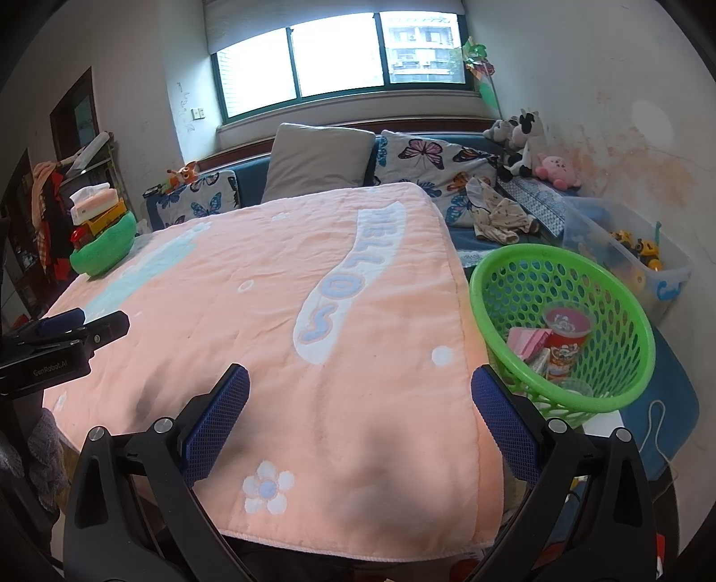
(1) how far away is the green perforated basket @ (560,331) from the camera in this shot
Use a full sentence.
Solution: From where the picture was taken, the green perforated basket @ (560,331) is about 30.4 centimetres away.
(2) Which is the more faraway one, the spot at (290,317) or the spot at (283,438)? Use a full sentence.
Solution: For the spot at (290,317) versus the spot at (283,438), the deeper object is the spot at (290,317).
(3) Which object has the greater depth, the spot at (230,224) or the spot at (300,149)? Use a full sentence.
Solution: Of the spot at (230,224) and the spot at (300,149), the one sitting further away is the spot at (300,149).
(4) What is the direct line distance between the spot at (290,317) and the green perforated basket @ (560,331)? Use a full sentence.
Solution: A straight line from the spot at (290,317) to the green perforated basket @ (560,331) would be 35.6 centimetres long.
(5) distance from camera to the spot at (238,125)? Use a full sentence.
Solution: The spot at (238,125) sits 172.4 centimetres from the camera.
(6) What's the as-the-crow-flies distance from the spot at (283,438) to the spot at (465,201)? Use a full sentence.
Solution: distance from the spot at (283,438) to the spot at (465,201) is roughly 113.9 centimetres
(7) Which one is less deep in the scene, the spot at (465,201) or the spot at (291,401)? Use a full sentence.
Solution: Between the spot at (465,201) and the spot at (291,401), the one that comes first in depth is the spot at (291,401).
